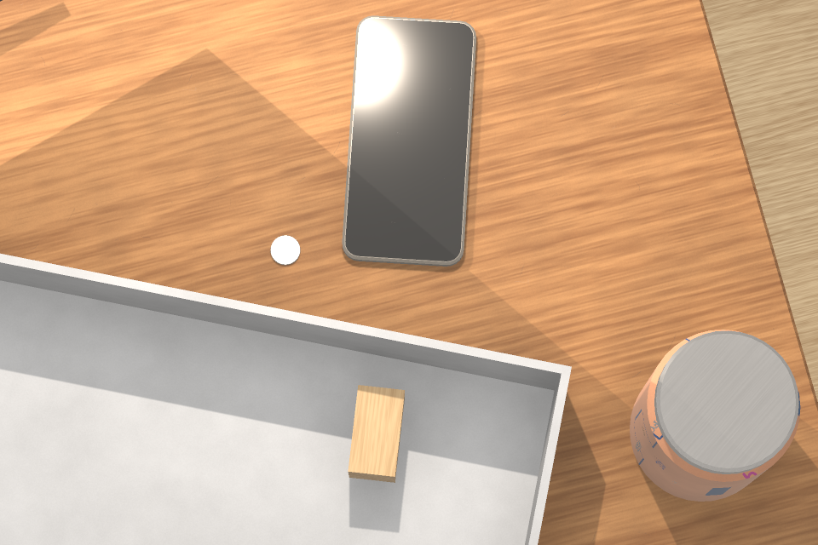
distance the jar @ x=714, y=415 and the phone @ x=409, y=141 ~28 cm.
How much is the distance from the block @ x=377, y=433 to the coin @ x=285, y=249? ~14 cm.
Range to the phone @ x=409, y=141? ~163 cm.
